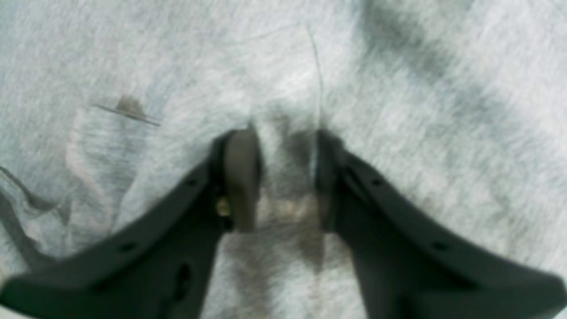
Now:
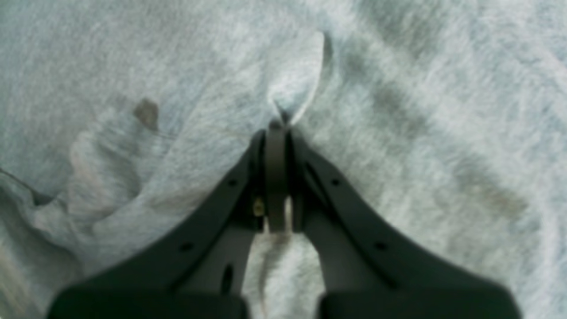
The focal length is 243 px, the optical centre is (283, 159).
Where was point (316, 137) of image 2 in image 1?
[336, 118]
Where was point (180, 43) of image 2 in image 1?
[173, 12]
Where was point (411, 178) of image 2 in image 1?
[459, 167]
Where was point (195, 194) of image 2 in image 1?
hidden
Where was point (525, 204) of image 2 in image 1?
out of view
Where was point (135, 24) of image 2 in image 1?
out of view
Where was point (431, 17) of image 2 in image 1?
out of view
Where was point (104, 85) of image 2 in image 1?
[94, 66]
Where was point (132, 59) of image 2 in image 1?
[122, 34]
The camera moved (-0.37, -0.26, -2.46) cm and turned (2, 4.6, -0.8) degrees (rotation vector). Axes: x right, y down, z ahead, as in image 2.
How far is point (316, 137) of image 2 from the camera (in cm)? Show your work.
Match in image 1: (336, 118)
Lens distortion: small
Corrected for the turn = (336, 118) rotated by (-2, -4.6, 0.8) degrees = (316, 128)
Disparity in y = 128 − 137 = -9 px, too small to triangulate
Depth ≈ 14.1 cm
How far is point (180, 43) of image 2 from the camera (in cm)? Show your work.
Match in image 1: (173, 12)
Lens distortion: small
Corrected for the turn = (173, 12) rotated by (-2, -4.6, 0.8) degrees = (153, 16)
Disparity in x = 153 − 180 = -27 px
Pixels from centre = 153 − 283 = -130 px
Depth = (focal length × move right − pixels from centre × move ahead) / disparity = (243 × (-0.37) − (-130) × (-2.46)) / (-27) = (-89.91 − 319.8) / (-27) = -409.71 / (-27) = 15.2 cm
